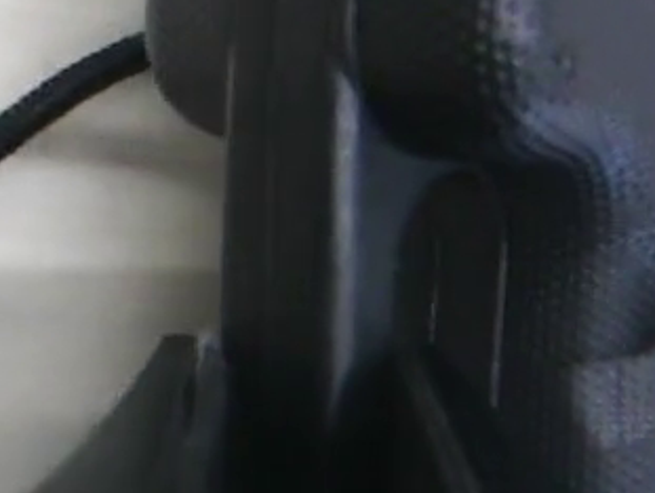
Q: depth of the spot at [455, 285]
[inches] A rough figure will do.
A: Somewhere near 5 inches.
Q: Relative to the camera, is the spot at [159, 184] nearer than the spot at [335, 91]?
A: no
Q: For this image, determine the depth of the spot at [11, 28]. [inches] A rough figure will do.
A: Roughly 8 inches.
